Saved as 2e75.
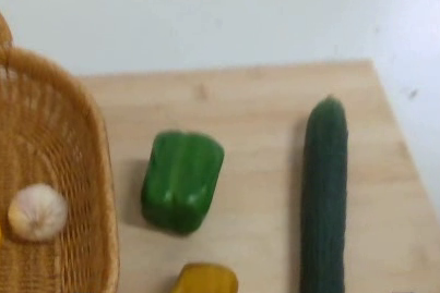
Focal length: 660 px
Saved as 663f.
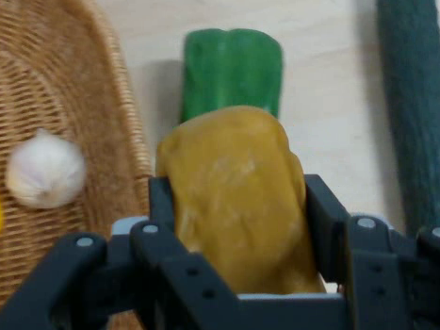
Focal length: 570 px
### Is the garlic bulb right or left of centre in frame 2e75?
left

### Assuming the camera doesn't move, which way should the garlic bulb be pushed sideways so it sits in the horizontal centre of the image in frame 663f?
right

